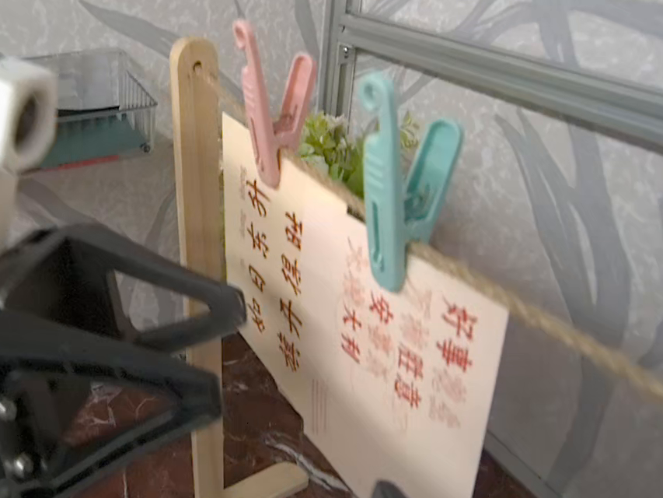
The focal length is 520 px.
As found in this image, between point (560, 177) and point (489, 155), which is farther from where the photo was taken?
point (489, 155)

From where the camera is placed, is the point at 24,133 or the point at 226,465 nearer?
the point at 24,133

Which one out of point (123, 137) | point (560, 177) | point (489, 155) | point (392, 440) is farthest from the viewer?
point (489, 155)

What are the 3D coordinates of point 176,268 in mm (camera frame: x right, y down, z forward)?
(-64, 8, 208)

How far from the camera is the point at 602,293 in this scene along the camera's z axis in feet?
1.880

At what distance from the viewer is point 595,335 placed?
0.590 m

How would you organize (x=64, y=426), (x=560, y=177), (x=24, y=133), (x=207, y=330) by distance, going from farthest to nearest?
(x=560, y=177) > (x=207, y=330) > (x=64, y=426) > (x=24, y=133)

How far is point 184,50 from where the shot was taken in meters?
0.276

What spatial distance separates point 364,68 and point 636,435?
456 mm

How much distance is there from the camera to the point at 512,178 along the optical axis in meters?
0.604

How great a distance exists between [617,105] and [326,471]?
0.429m

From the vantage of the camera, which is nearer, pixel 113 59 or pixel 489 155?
pixel 113 59

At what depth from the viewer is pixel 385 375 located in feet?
0.753

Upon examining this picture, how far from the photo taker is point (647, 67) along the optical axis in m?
0.486

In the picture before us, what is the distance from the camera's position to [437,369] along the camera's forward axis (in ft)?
0.672

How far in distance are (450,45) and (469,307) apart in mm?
439

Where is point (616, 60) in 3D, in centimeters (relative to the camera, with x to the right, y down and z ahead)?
(22.4, -14.8, 50.0)

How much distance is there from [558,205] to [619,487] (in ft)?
0.859

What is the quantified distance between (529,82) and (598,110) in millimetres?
60

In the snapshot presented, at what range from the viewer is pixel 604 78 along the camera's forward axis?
48.8 centimetres

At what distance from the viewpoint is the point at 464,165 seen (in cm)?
64.0

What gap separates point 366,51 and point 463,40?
13.9cm

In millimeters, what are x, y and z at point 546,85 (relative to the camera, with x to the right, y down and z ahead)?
(176, -134, 509)
